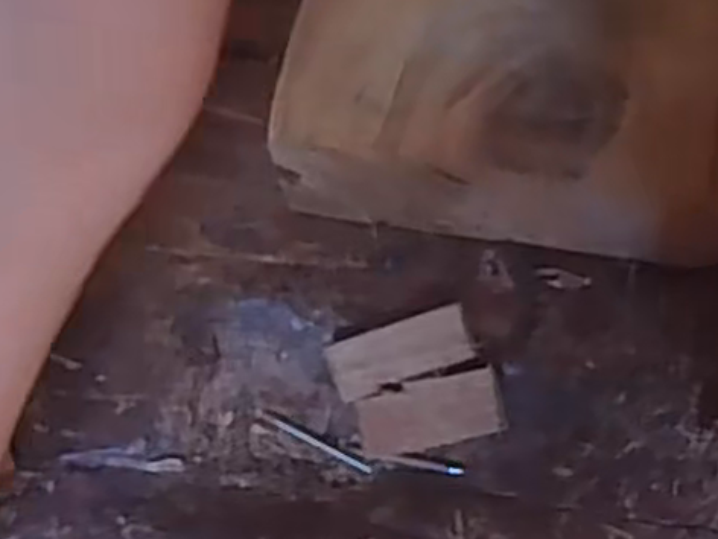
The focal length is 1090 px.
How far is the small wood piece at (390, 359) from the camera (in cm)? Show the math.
Edge pixels: (331, 378), (468, 331)
Actual span ≈ 3.3 cm
Span in pixels = √((468 - 331)² + (378 - 331)²) = 145 px
Distance from the camera = focal length × actual span / span in pixels = 1090 × 3.3 / 145 = 24.8 cm
